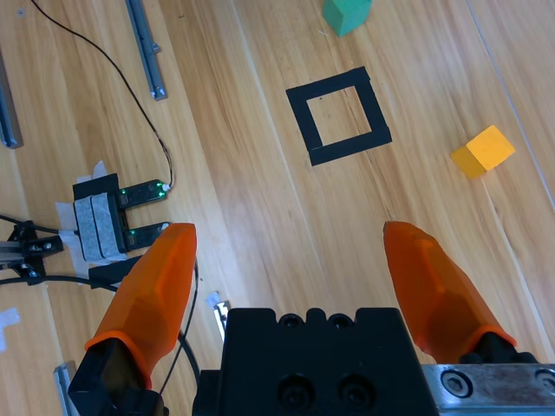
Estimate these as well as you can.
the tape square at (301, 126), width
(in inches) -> Probably around 4.0 in.
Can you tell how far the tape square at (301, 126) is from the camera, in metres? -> Maybe 0.415 m.
